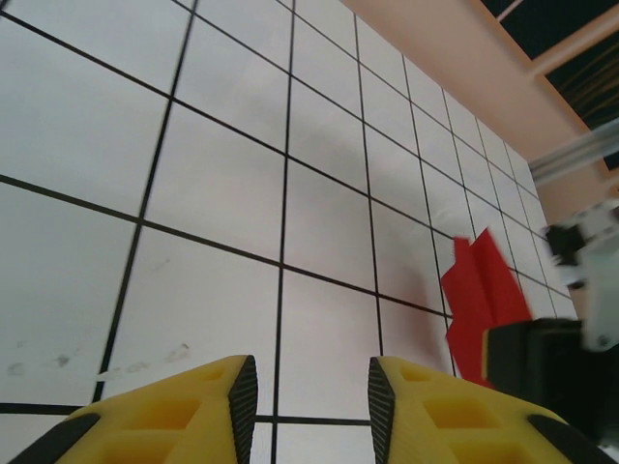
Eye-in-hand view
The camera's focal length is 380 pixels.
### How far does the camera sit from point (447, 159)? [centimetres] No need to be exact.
roughly 53 centimetres

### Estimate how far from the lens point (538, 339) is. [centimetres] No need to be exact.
roughly 20 centimetres

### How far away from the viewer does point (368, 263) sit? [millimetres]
roughly 337 millimetres

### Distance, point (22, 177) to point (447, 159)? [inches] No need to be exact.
roughly 19 inches

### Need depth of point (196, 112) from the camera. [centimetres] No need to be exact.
roughly 28 centimetres

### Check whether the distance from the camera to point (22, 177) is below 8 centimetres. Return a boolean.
false

